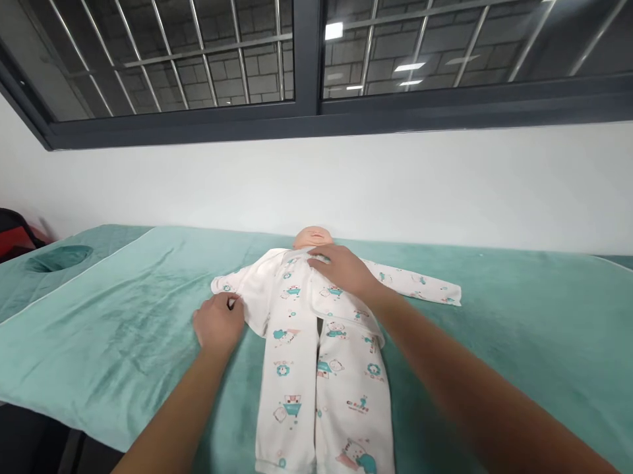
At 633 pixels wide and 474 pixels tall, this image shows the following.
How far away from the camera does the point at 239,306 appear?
1.257 feet

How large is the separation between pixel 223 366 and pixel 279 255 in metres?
0.269

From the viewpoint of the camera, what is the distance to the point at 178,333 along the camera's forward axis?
1.102 ft

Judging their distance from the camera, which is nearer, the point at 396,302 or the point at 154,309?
the point at 396,302

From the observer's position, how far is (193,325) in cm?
34.2

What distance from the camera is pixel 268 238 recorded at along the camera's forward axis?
25.40 inches

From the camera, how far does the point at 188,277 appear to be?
0.461m

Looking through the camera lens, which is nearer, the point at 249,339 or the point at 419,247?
the point at 249,339

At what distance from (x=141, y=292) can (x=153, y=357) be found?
0.666 ft

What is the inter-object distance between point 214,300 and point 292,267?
0.535ft

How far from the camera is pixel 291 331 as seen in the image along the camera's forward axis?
11.85 inches

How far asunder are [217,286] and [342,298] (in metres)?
0.264

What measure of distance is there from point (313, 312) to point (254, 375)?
0.153 metres

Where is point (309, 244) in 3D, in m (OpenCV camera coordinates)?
(-0.017, 0.024, 0.495)

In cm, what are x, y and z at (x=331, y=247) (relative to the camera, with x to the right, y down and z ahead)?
(2.6, 2.5, 40.5)

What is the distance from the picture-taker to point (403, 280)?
45.7 centimetres

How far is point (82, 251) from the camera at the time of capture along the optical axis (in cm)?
58.6

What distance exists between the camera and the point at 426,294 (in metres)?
0.440

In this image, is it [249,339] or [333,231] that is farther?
[333,231]

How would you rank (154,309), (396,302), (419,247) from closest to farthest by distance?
(396,302) → (154,309) → (419,247)

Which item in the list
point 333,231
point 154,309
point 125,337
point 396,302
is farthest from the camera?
point 333,231

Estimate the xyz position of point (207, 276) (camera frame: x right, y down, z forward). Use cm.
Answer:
(-26.2, 12.7, 46.8)

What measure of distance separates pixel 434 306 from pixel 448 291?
0.055 meters
